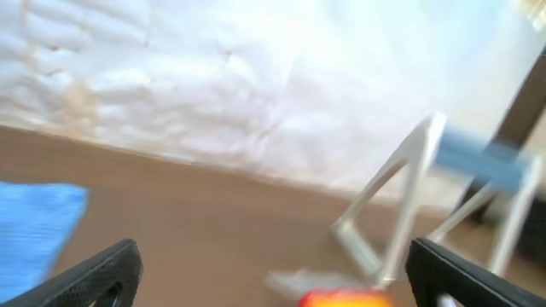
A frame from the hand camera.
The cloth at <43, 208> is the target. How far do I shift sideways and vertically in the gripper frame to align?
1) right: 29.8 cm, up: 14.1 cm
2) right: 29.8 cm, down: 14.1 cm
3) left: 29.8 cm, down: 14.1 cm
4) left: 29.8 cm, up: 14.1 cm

3)

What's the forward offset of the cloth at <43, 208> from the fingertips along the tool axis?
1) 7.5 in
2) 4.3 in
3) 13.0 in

1)

